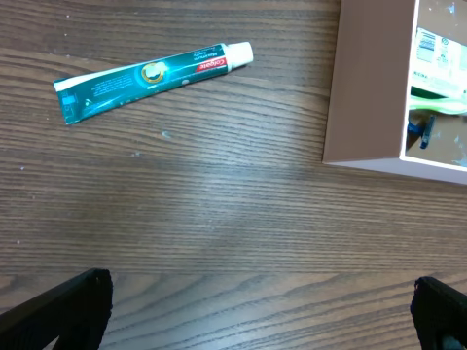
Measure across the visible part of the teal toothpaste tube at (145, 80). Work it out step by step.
Physical span ≈ 14.5 cm
Edge pixels: (61, 102), (252, 54)
Span in pixels = sqrt((252 - 61)^2 + (102 - 54)^2) = 197 px
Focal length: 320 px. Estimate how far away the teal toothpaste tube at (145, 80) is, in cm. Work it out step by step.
Depth = focal length * physical span / span in pixels = 320 * 14.5 / 197 = 23.6 cm
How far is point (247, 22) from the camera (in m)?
0.27
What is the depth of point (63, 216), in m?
0.23
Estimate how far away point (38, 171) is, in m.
0.23
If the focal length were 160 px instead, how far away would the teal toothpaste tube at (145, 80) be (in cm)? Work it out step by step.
Depth = focal length * physical span / span in pixels = 160 * 14.5 / 197 = 11.8 cm
